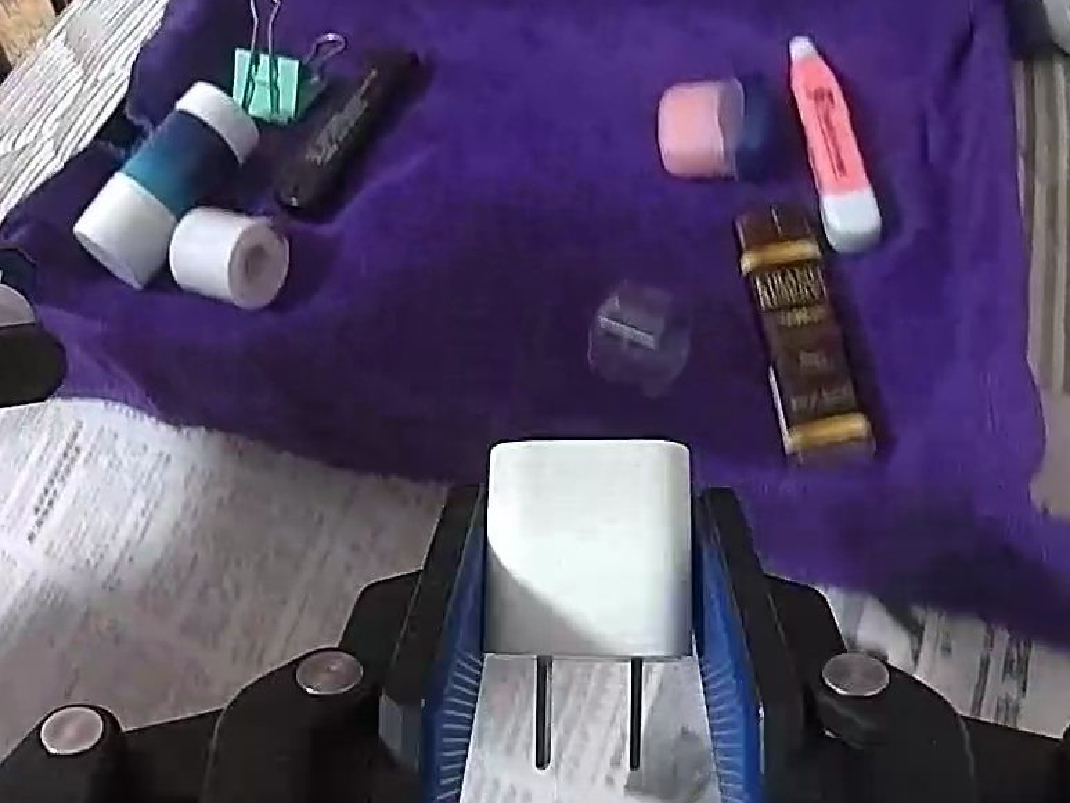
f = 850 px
If the only one of the white charger block @ (x=587, y=525) and the pink pen @ (x=833, y=150) left unmoved is the one nearest the lens, is the pink pen @ (x=833, y=150) left unmoved?
no
Suppose a cable pulls the pink pen @ (x=833, y=150) and the white charger block @ (x=587, y=525) toward the lens at the same speed. Does the pink pen @ (x=833, y=150) arrive first?
no
Which piece, right or left, would the pink pen @ (x=833, y=150) land in if the picture were sliced top to bottom at a point between the pink pen @ (x=833, y=150) and the white charger block @ (x=587, y=525)?
right
If the robot clears objects from right to left in the image, which does it pick first, the white charger block @ (x=587, y=525) or the pink pen @ (x=833, y=150)?
the pink pen
